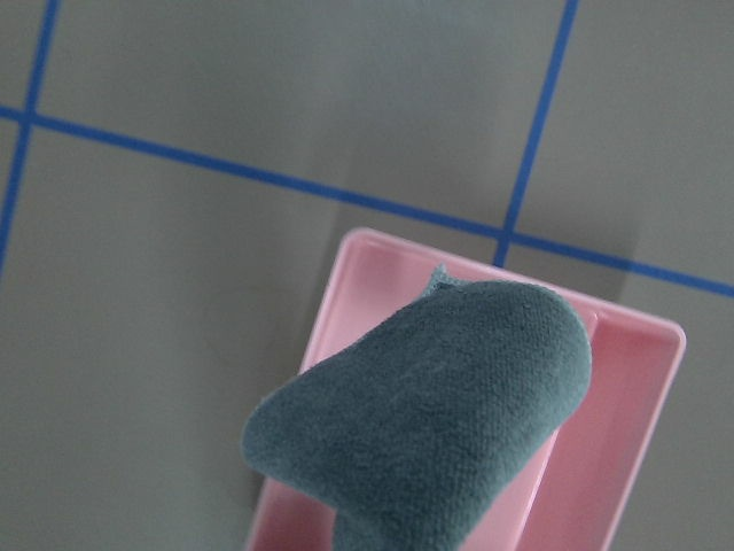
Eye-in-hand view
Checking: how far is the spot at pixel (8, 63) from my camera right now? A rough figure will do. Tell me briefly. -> Roughly 42 cm from the viewpoint.
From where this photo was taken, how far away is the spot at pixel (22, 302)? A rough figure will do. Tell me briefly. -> The spot at pixel (22, 302) sits about 44 cm away.
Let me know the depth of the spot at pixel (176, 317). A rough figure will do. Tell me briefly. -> The camera is 45 cm from the spot at pixel (176, 317).
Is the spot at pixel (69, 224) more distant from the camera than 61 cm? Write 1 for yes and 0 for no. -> 0
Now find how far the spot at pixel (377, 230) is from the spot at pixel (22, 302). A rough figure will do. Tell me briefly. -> Estimated: 30 cm.
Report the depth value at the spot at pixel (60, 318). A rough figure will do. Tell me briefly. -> It's roughly 44 cm from the lens.
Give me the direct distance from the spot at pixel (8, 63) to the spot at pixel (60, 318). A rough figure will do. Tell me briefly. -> It comes to 21 cm.
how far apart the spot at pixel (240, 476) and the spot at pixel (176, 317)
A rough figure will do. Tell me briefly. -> About 15 cm, straight-line.
